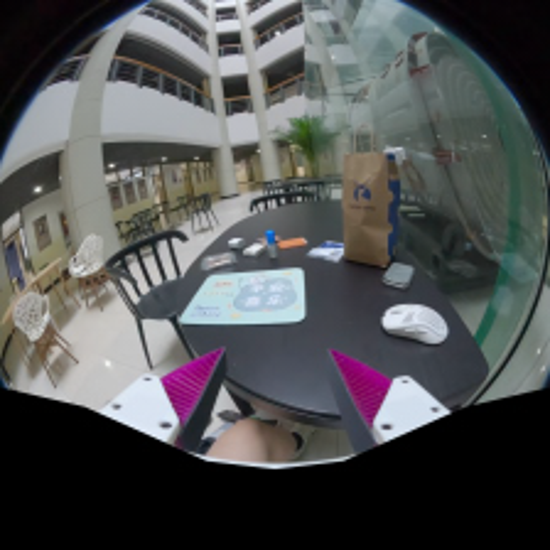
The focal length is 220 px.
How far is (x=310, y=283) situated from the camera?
1.613 ft

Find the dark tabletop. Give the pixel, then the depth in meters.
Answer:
[295, 357], 0.305 meters

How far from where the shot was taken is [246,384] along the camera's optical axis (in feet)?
0.883

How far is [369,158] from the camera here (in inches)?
16.09

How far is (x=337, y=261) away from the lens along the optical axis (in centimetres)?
57.6

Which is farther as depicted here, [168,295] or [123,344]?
[123,344]

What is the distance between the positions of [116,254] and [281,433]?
3.962 ft

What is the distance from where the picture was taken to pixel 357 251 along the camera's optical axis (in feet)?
1.748

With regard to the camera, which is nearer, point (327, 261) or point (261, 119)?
point (327, 261)

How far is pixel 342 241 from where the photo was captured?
69.5 centimetres

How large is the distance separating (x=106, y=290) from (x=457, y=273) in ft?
14.444

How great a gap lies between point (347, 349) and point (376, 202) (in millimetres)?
340

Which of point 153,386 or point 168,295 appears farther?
point 168,295

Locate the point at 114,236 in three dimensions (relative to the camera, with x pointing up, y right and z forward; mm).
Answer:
(647, -2797, 2899)

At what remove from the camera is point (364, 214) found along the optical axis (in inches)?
18.53

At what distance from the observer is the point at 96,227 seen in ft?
8.037

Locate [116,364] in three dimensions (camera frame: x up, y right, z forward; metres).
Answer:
(-0.754, -1.325, 1.289)

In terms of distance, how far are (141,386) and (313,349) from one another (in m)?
0.268
